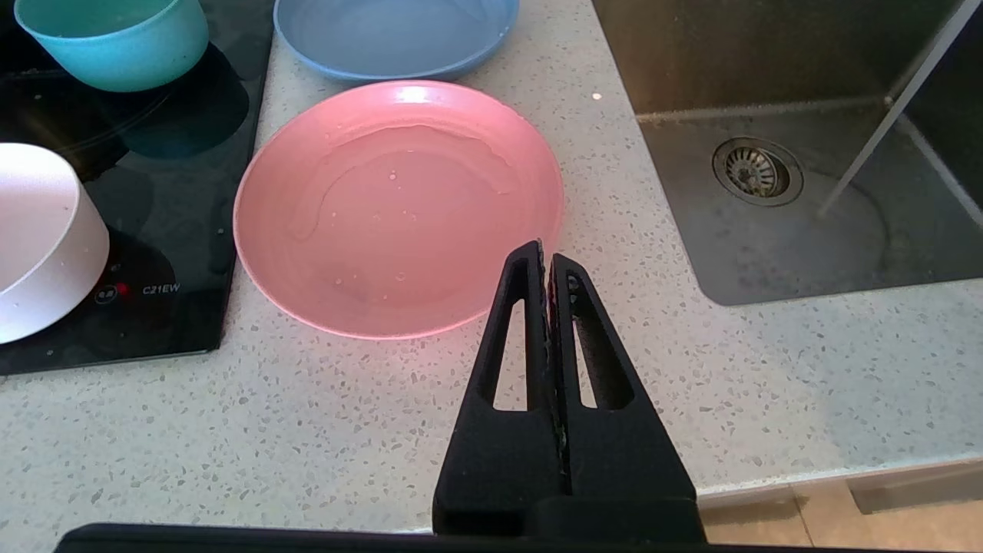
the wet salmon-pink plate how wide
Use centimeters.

Around 19.4 centimetres.

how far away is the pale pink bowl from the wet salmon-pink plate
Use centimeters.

Around 22.6 centimetres.

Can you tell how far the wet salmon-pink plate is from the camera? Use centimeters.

Around 33.2 centimetres.

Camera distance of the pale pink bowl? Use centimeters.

Around 31.0 centimetres.

